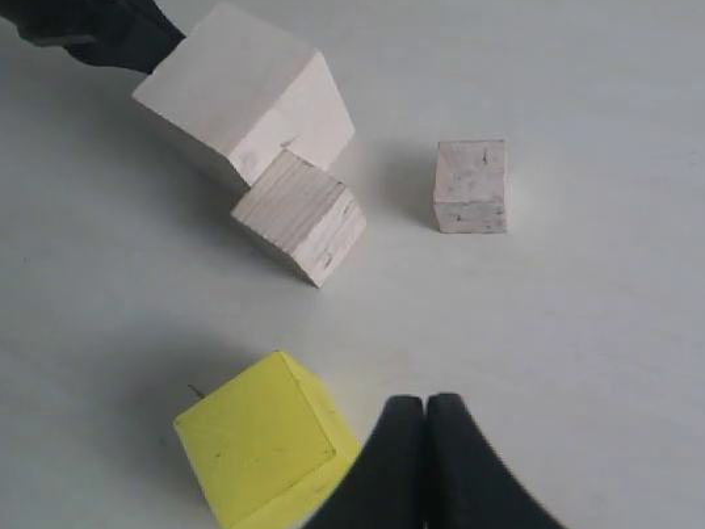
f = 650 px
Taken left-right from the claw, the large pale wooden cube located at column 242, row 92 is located 9 cm left.
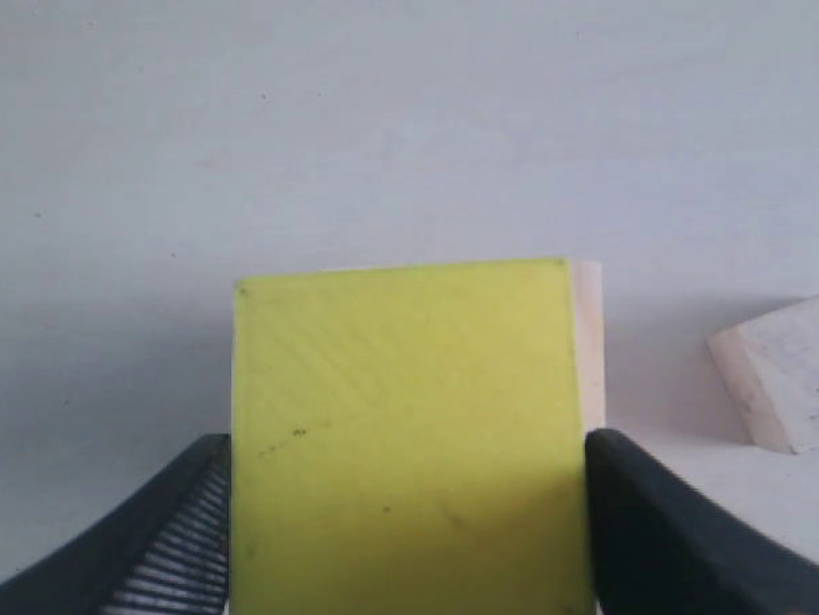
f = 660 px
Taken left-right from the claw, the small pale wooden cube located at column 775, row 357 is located 11 cm right.
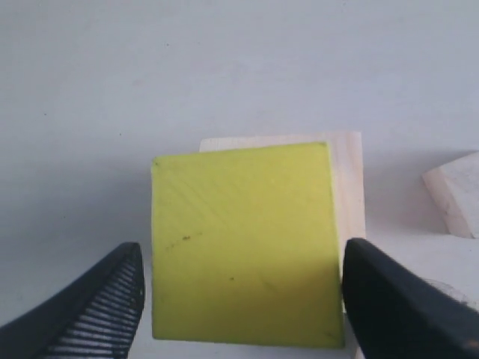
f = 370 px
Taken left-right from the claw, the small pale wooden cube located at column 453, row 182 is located 11 cm right.
